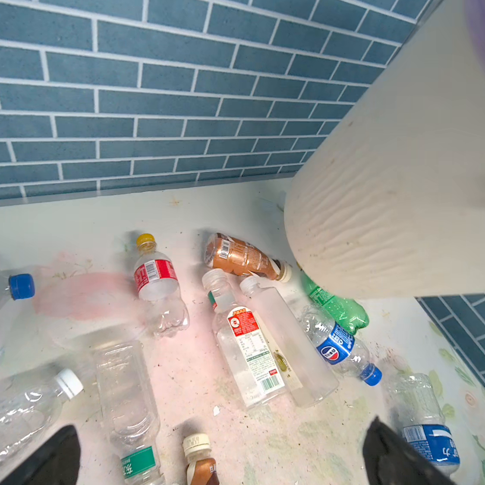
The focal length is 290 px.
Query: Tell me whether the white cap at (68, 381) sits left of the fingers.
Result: yep
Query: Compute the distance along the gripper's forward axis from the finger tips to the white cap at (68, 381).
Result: 7.4 in
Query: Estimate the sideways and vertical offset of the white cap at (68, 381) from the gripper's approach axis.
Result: left: 6.8 in, then down: 6.8 in
